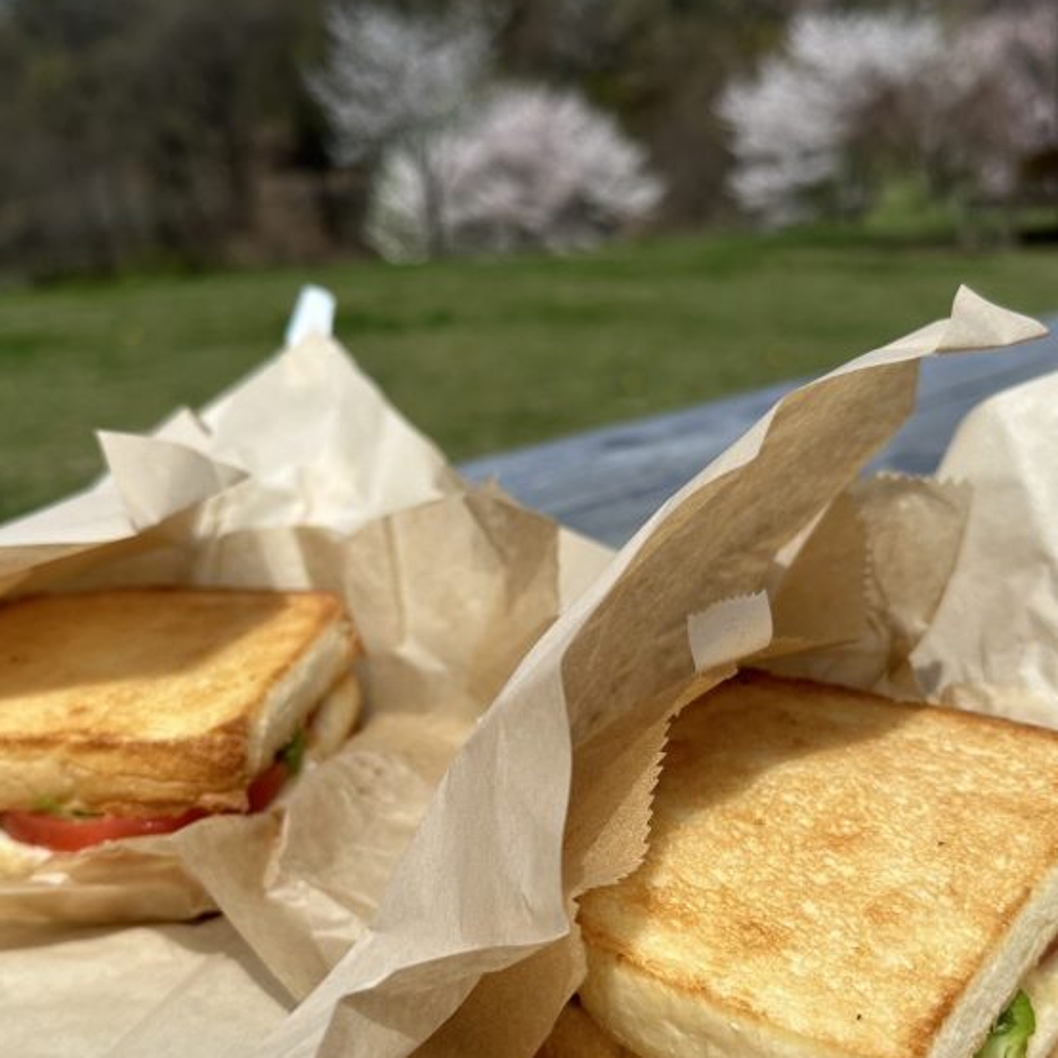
**Question:** depth of the sandwich seen at 841,950
**Answer:** 14.8 inches

**Question:** What is the depth value of the tomato slice seen at 126,825?
**Answer:** 16.6 inches

**Question:** Can you estimate how far the sandwich seen at 841,950 is from the tomato slice seen at 126,825?
**Answer:** 6.3 inches

**Question:** Determine the distance from the spot at 522,1013 to the spot at 927,909.
**Answer:** 3.3 inches

**Question:** How far is the spot at 858,919 from where the picture was taken?
**Answer:** 14.9 inches

**Question:** Depth estimate for the spot at 927,909, please.
**Answer:** 14.9 inches

